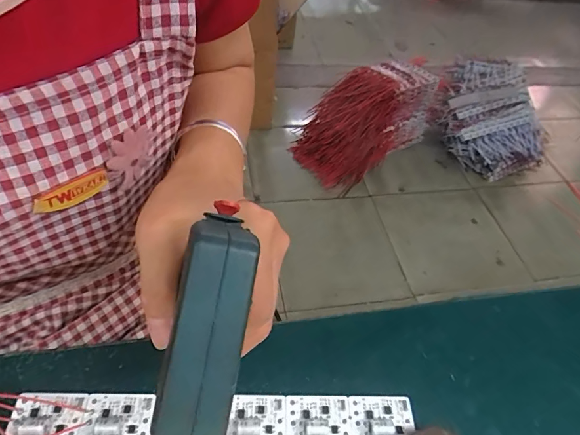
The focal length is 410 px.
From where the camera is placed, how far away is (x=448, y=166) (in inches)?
65.78

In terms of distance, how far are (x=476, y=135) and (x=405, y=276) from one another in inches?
29.83

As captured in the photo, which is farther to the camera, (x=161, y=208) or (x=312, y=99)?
(x=312, y=99)

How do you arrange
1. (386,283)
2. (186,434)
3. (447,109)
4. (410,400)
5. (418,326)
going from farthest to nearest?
(447,109), (386,283), (418,326), (410,400), (186,434)

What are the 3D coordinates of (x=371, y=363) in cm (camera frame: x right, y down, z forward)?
(5.5, 10.0, 27.9)

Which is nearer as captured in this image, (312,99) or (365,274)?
(365,274)

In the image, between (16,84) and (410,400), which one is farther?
(410,400)

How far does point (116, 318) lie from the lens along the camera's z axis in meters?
0.329

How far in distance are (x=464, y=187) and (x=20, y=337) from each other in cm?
156.4

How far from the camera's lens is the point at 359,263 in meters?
1.406

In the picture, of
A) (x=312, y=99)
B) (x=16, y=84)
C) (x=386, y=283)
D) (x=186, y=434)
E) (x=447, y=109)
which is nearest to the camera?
(x=186, y=434)

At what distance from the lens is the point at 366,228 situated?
4.622 feet

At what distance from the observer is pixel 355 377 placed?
0.270 meters

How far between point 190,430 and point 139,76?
184 mm

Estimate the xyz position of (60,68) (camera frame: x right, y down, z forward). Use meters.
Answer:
(-0.112, -0.073, 0.199)

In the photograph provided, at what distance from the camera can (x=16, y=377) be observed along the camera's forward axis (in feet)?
0.823

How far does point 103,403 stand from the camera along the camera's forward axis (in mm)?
246

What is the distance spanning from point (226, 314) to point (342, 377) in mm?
148

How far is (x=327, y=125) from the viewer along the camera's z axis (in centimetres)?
150.4

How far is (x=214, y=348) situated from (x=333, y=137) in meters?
1.385

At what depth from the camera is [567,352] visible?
0.285m

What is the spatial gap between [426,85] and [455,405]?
5.630ft

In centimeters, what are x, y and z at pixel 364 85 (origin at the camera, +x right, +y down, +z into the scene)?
(29.3, -51.9, 160.3)
